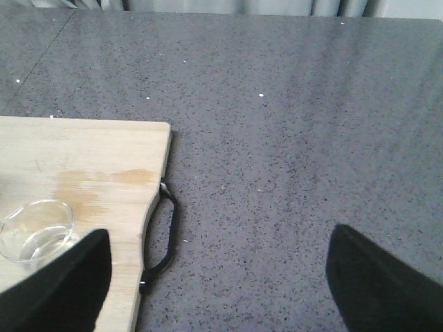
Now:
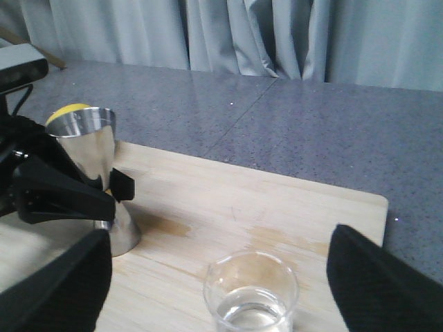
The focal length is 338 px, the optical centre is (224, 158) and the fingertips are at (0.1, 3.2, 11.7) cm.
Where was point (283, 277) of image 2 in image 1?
[68, 212]
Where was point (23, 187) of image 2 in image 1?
out of view
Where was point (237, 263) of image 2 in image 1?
[30, 212]
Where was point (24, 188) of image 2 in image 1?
out of view
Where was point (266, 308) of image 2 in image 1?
[67, 236]
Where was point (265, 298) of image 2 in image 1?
[64, 230]
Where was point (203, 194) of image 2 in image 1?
[4, 153]
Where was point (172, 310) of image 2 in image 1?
out of view
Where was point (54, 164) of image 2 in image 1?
out of view
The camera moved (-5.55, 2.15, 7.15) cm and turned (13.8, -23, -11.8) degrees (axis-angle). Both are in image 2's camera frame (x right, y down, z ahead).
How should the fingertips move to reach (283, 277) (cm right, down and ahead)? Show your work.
Match in image 1: (68, 212)
Lens distortion: small
With the camera's turn undone = (68, 212) rotated by (-13.8, 23, 11.8) degrees = (194, 272)
Parallax in x = 194 - 283 = -89 px
Pixels from centre = 194 - 224 = -30 px
Depth = (focal length · move right - pixels from centre · move ahead) / parallax = (338 · (-5.55) - (-30) · 7.15) / (-89) = (-1875.9 - (-214.5)) / (-89) = -1661.4 / (-89) = 18.7 cm
Right of the camera = (x - centre x) · depth / focal length = (283 - 224) · 18.7 / 338 = 3.3 cm
Down from the camera = (y - centre y) · depth / focal length = (277 - 158) · 18.7 / 338 = 6.6 cm
From the fingertips = (right, down, depth) - fingertips = (3.3, 6.6, 18.7) - (0.1, 3.2, 11.7) = (3.2, 3.4, 7.0) cm
Between the fingers? no
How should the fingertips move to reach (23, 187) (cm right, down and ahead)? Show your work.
Match in image 1: out of view, so can't triangulate
Estimated depth ≈ 23.9 cm
Right of the camera ≈ -14.0 cm
Down from the camera ≈ 2.0 cm
From the fingertips = (right, down, depth) - fingertips = (-14.0, 2.0, 23.9) - (0.1, 3.2, 11.7) = (-14.1, -1.2, 12.2) cm
Between the fingers? no
